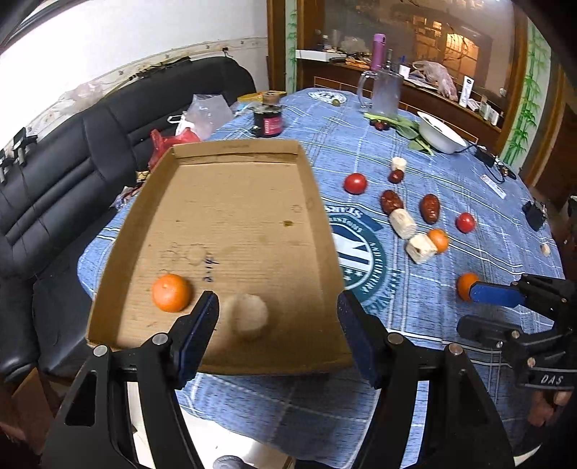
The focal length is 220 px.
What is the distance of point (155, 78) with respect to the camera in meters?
0.806

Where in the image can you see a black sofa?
(65,173)

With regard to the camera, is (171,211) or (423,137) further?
(423,137)

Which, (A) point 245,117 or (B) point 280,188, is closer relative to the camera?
(B) point 280,188

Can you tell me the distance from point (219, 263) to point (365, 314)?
15.2 cm

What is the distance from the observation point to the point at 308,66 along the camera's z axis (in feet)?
3.432

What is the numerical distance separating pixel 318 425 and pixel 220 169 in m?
0.335

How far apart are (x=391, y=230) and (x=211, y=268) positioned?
0.214 meters

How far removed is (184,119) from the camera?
0.740 m

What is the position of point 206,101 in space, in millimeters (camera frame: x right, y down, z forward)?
(-276, -518, 709)

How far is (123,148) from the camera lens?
781mm

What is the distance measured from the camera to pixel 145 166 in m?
0.862

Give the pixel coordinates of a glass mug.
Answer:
(386, 92)

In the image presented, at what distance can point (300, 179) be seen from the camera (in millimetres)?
305

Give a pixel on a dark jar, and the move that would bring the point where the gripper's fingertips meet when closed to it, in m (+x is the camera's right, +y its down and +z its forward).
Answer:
(268,122), offset (-0.018, -0.252, 0.254)

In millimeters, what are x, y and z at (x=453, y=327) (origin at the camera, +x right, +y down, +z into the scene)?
(184, 96, 164)

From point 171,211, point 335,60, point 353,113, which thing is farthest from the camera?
point 335,60

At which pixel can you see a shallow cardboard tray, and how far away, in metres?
(230, 201), 0.270 metres

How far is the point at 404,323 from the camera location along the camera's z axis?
6.92 inches

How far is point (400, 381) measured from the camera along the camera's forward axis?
0.165 ft

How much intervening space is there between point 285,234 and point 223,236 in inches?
2.60

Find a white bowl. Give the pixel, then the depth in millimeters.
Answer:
[440, 133], 362 millimeters
